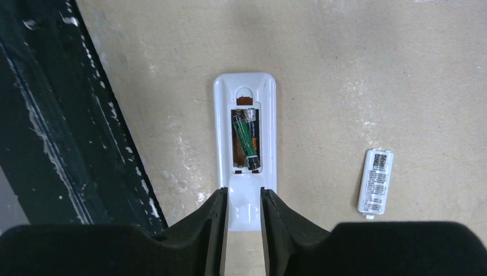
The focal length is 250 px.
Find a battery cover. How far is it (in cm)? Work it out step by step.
Location: (376, 181)
Endpoints: (370, 215), (380, 150)
Span in the image = sqrt((380 - 370)**2 + (215 - 150)**2) = 66 px
Physical span ~ 5.8 cm
Distance = focal length * physical span / span in the image = 250 * 5.8 / 66 = 22.0 cm
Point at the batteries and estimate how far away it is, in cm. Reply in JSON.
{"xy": [244, 138], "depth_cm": 19.3}
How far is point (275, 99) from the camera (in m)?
0.20
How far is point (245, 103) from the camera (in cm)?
19.0
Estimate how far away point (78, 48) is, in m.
0.20
